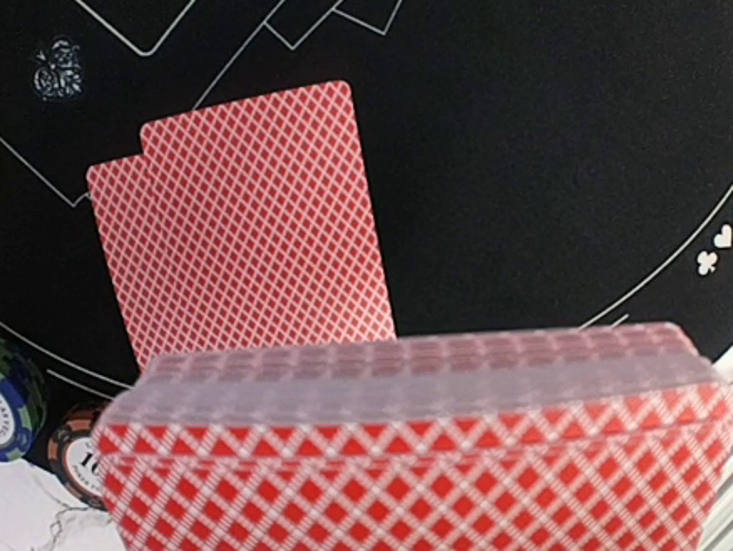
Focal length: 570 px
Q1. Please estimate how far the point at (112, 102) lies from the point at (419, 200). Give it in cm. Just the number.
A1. 9.6

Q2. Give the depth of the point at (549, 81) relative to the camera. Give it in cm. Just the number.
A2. 15.4

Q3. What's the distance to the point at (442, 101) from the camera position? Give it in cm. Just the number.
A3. 15.5

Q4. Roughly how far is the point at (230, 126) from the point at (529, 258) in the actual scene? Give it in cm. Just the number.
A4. 9.9

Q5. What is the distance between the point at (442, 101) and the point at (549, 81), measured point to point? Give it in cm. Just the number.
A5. 3.3

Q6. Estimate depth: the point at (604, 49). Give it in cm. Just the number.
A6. 15.1

